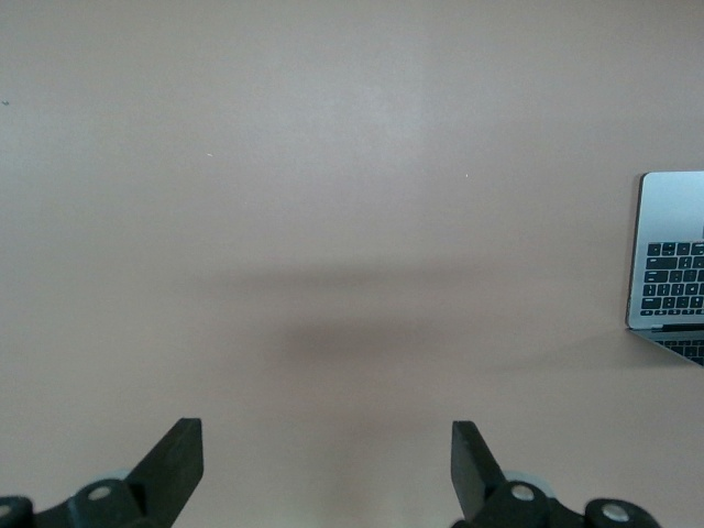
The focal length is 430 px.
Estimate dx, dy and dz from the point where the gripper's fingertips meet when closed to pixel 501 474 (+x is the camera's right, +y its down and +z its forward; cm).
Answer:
(5.0, -0.6, -4.9)

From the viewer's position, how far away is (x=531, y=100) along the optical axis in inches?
20.75

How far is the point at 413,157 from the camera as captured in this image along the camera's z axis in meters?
0.540

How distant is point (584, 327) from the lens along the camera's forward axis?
23.01 inches

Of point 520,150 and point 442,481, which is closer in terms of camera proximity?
point 520,150

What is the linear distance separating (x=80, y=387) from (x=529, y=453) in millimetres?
653

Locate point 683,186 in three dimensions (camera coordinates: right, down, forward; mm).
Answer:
(422, -106, 543)

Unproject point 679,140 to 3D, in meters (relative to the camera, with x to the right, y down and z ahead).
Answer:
(0.412, -0.164, 0.537)

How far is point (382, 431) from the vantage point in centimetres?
61.3

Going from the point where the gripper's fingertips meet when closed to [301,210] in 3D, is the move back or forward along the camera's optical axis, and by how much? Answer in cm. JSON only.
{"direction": "forward", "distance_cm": 38.9}

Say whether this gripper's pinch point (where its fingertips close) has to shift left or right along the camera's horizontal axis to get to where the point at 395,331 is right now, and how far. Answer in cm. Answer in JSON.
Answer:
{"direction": "right", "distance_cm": 6.5}

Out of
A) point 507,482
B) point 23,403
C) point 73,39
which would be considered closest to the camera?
point 507,482

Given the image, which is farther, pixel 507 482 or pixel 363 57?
pixel 363 57

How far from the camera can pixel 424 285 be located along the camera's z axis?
22.52 inches

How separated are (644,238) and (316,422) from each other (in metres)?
0.511

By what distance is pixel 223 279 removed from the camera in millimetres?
570

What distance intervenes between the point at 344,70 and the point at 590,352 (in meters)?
0.500

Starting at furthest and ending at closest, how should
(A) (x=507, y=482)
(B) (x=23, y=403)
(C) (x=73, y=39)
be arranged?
(B) (x=23, y=403) > (C) (x=73, y=39) > (A) (x=507, y=482)

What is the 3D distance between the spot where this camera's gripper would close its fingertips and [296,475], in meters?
0.528

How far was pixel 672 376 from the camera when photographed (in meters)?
0.598

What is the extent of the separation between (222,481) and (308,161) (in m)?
0.481

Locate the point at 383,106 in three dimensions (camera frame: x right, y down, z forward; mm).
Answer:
(35, -202, 528)

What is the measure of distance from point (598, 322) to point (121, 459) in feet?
2.333

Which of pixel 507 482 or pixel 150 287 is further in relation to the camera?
pixel 150 287

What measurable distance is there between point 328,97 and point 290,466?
51.7 cm

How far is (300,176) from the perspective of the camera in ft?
1.786

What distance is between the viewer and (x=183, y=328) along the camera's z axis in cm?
58.3
